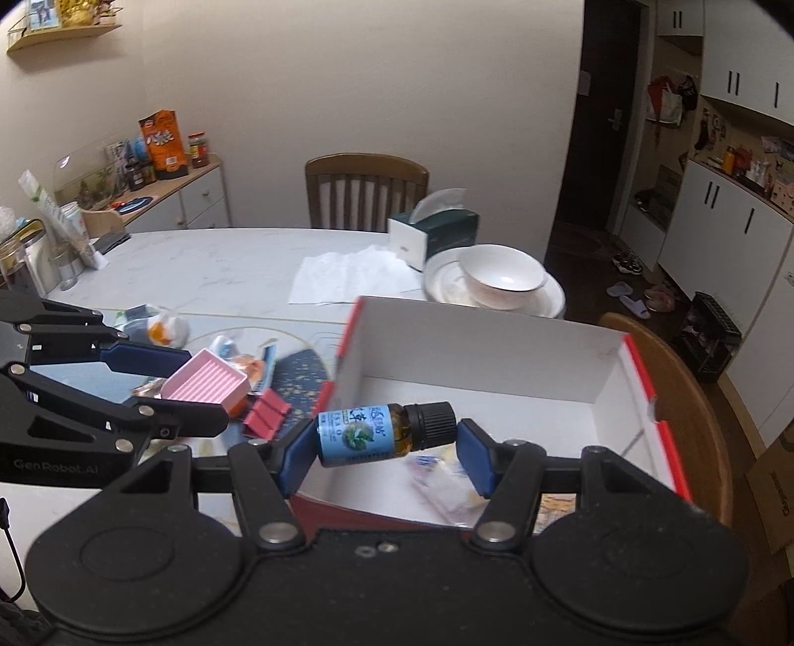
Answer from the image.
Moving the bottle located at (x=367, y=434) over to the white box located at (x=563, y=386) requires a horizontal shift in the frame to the right.
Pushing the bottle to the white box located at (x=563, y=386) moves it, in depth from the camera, farther
